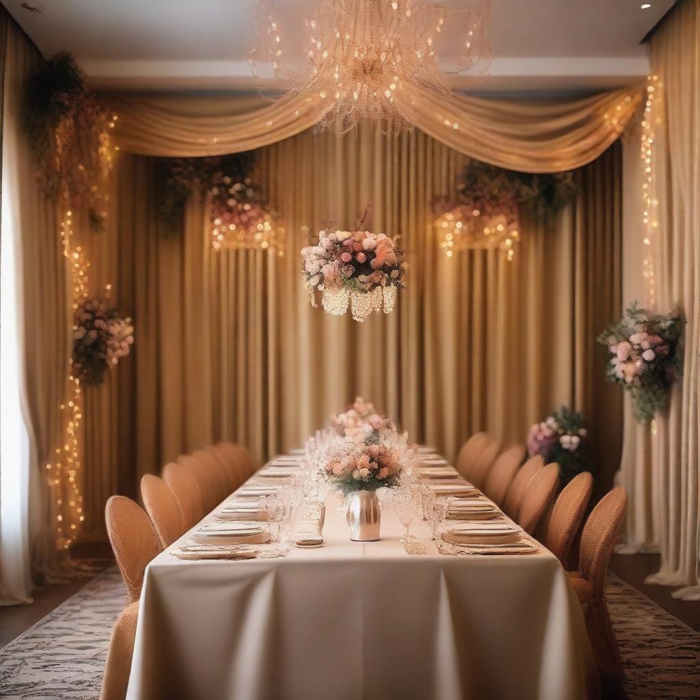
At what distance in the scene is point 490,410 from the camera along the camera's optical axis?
7348 millimetres

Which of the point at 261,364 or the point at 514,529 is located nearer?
the point at 514,529

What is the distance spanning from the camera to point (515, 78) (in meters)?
6.52

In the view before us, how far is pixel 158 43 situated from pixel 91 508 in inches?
145

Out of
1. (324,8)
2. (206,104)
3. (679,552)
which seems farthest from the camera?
(206,104)

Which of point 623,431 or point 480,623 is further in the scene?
point 623,431

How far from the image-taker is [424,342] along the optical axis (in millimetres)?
7332

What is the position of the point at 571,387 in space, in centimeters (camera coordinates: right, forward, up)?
(191, 725, -32)

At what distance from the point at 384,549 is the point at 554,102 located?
5.10m

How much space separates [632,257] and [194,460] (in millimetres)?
3926

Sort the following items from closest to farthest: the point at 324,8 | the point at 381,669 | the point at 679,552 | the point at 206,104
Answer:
the point at 381,669 < the point at 324,8 < the point at 679,552 < the point at 206,104

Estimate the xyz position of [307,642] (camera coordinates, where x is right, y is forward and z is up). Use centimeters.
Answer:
(-15, 298, -104)

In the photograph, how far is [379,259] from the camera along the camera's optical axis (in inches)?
186

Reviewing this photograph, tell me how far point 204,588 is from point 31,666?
1606mm

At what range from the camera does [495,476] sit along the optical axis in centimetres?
536

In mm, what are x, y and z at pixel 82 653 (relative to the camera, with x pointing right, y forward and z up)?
(-1349, 4242, -1528)

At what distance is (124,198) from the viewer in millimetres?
7277

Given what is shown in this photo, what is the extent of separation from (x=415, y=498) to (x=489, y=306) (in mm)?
4212

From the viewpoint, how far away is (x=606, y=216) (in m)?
7.31

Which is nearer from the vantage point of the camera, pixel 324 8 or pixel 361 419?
pixel 324 8

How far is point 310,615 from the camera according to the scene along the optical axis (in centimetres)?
298

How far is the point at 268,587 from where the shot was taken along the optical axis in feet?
9.76

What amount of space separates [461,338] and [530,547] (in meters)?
4.31
